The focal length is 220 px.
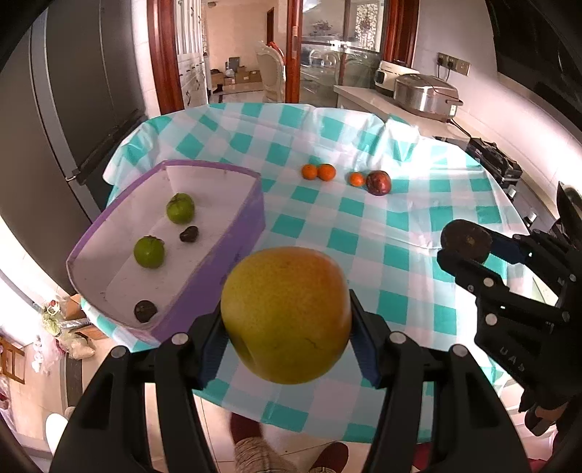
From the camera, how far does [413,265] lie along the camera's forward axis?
39.1 centimetres

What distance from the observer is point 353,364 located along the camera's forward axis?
0.27 meters

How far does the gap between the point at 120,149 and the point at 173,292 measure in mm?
333

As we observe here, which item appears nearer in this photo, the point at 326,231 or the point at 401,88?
the point at 326,231

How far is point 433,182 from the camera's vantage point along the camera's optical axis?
1.525ft

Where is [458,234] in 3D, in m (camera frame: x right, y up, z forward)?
(0.120, 0.004, 0.127)

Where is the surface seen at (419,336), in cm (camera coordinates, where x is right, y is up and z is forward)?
(20.9, -15.6, 29.6)

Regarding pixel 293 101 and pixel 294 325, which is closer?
pixel 294 325

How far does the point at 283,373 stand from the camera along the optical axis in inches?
2.79

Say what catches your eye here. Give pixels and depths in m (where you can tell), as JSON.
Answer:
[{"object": "dark fridge", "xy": [84, 95]}, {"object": "purple box", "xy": [233, 255], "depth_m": 0.319}, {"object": "dark red fruit", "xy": [378, 183], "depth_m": 0.496}, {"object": "steel cooker", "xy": [426, 96], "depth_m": 0.712}, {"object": "large yellow-orange mango", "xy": [287, 315], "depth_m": 0.065}, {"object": "teal-and-white checked cloth", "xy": [364, 226], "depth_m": 0.459}]

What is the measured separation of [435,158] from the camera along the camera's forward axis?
18.59 inches

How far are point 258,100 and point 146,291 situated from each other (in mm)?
4079

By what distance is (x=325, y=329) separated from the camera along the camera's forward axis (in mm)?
71

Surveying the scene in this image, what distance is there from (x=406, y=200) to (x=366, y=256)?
19.9 cm

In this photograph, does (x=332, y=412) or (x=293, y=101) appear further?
(x=293, y=101)

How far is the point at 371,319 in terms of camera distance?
78 mm

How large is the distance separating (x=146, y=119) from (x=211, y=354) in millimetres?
1355

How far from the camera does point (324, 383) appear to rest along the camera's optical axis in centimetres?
25.7
